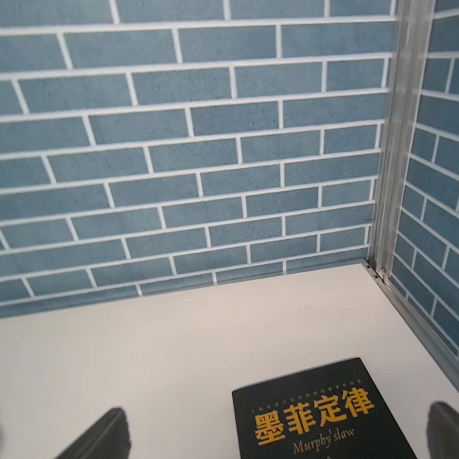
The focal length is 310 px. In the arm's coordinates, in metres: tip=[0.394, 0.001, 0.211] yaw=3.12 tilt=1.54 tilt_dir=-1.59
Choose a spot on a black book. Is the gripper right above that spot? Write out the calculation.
Black book: pixel (324, 448)
Where the gripper would land: below the image
Gap right in the image ≈ 0.044 m
Gap up in the image ≈ 0.101 m
Image right, in the arm's axes = (cos(yaw), sin(yaw)) = (cos(3.12), sin(3.12)) = (-1.000, 0.022)
Image up, in the arm's axes = (-sin(yaw), cos(yaw)) = (-0.022, -1.000)
Move = gap right · image right + gap up · image up = 0.044 · (-1.000, 0.022) + 0.101 · (-0.022, -1.000) = (-0.046, -0.100) m
Goal = tip + move = (0.394, 0.001) + (-0.046, -0.100) = (0.348, -0.099) m
Distance to move = √((-0.046)² + (-0.100)²) = 0.110 m
Lined up (within 0.02 m)? 0.110 ≥ 0.02, so no
